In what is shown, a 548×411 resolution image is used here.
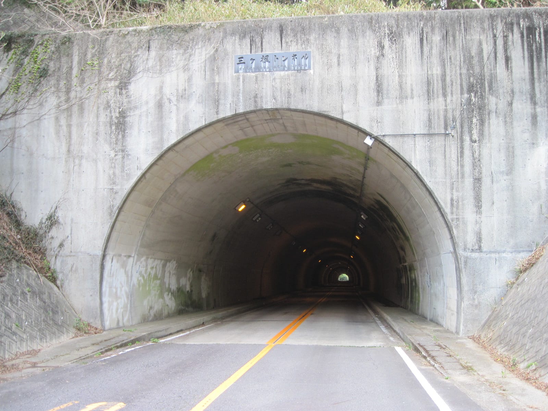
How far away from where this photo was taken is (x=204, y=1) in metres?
13.4

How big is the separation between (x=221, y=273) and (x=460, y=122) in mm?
12379

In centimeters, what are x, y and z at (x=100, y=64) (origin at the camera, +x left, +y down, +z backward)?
(406, -331, -1155)

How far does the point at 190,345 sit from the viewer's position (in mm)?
9734

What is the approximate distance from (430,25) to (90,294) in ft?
30.8

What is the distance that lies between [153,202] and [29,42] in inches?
189

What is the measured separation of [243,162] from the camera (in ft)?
45.5

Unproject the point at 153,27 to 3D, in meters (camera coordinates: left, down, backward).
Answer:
(2.80, -4.14, -11.45)

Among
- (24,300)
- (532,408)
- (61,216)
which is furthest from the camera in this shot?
(61,216)

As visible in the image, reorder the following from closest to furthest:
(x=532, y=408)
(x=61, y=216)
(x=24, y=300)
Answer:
(x=532, y=408)
(x=24, y=300)
(x=61, y=216)

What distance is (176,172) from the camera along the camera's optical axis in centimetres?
1199

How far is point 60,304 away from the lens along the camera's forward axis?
10.4m

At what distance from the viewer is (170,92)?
11.2 m

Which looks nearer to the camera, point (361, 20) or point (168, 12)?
point (361, 20)

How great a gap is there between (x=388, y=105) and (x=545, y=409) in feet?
22.1

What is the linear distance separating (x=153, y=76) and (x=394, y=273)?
47.9 feet

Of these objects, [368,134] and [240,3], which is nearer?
[368,134]

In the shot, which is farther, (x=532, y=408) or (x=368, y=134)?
(x=368, y=134)

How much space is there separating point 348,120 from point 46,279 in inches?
290

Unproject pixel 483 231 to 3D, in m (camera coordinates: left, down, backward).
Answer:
(-4.11, 0.50, -9.68)

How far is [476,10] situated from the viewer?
10320 millimetres

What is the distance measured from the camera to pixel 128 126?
11.3 m

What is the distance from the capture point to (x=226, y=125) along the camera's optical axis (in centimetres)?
1120
